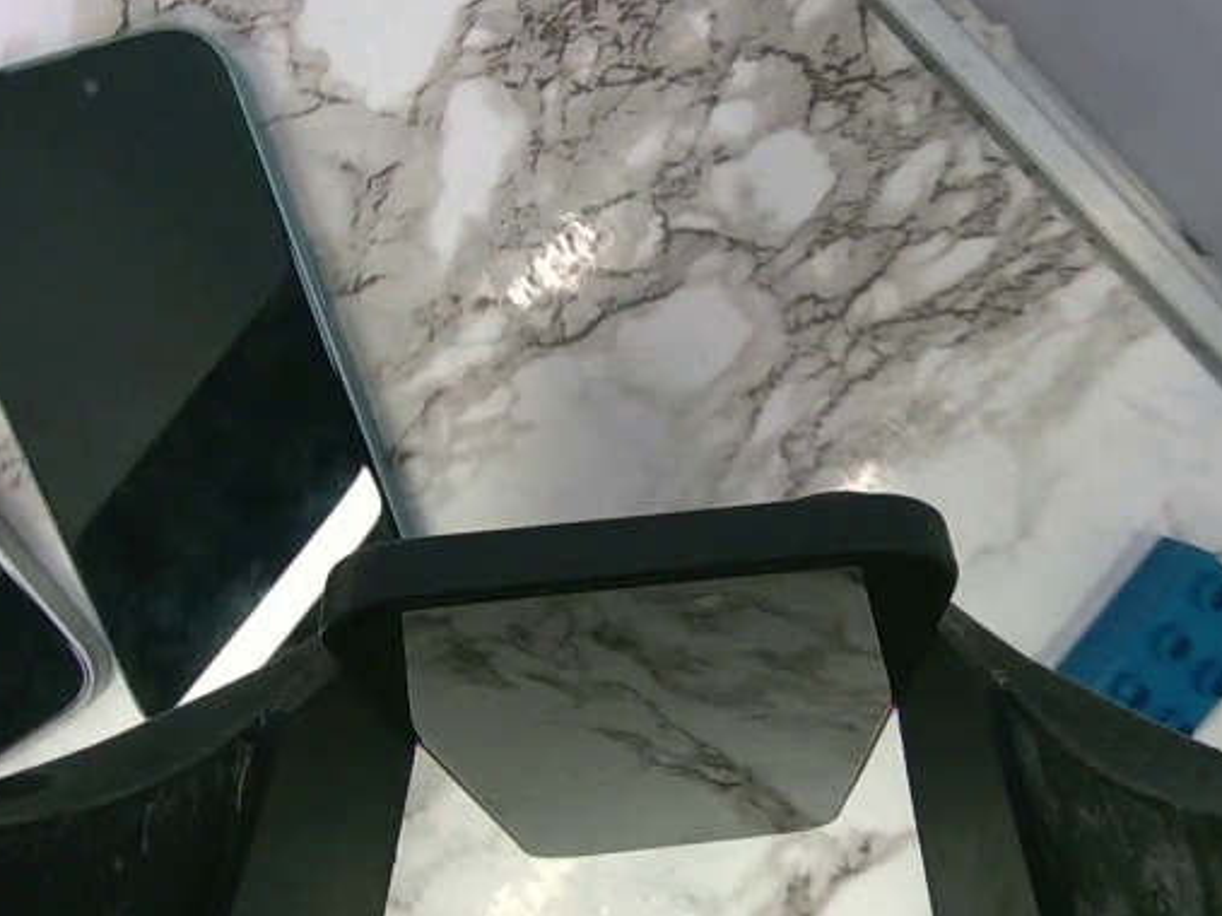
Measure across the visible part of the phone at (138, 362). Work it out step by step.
Actual span ≈ 7.1 cm
Edge pixels: (8, 416), (318, 289)
Apparent span = sqrt((318 - 8)^2 + (416 - 289)^2) = 335 px
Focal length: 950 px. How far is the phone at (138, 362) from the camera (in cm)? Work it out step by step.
Depth = focal length * actual span / apparent span = 950 * 7.1 / 335 = 20.1 cm
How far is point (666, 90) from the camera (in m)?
0.217
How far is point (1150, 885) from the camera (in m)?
0.063
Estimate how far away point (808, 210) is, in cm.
22.6
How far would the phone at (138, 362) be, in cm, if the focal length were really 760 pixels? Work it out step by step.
Depth = focal length * actual span / apparent span = 760 * 7.1 / 335 = 16.1 cm
